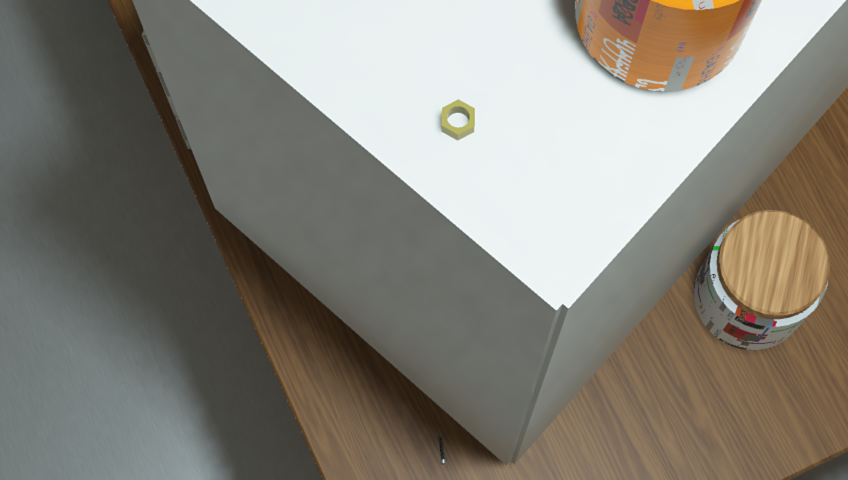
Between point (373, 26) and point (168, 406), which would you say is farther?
point (168, 406)

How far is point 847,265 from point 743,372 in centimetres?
12.1

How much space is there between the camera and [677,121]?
73.5 cm

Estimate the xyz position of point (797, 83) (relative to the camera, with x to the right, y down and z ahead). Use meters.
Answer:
(0.211, -0.088, 0.852)

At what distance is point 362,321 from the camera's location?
3.588 feet

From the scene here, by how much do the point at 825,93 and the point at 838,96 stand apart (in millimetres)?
140

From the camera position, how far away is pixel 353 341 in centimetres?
114.8

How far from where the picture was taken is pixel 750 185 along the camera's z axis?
1.099 meters

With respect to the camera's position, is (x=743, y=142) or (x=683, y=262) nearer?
(x=743, y=142)

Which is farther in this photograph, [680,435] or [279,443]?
[279,443]

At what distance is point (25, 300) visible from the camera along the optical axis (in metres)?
1.795

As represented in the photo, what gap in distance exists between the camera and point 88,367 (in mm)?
1770

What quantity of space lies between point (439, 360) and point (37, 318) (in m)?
0.919

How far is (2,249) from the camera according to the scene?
5.954 ft

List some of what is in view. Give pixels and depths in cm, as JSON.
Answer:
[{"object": "nut", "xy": [463, 110], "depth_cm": 73.1}]

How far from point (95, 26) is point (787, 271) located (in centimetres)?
111.6

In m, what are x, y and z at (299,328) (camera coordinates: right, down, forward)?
(-0.095, 0.068, 1.151)

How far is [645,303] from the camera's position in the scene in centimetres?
106.7
